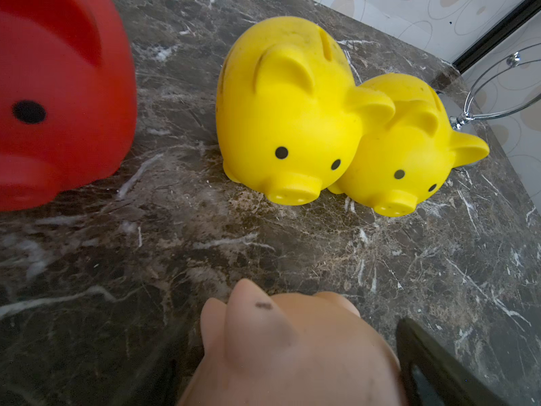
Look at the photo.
Where does the red piggy bank sit, left or right, with respect to the gripper? -> left
The pig at (296, 114): lateral and vertical shift needed to align the TCP in millimeters? -> 3 millimetres to the right, 73 millimetres up
wrist camera: gripper needs up or down to point at the red piggy bank? -> up
So how far away from us is the red piggy bank in this picture in millimeters? -> 78 millimetres
What's the forward offset of the pig at (296, 114) from the fingertips along the tool axis in millimeters? -> 63 millimetres
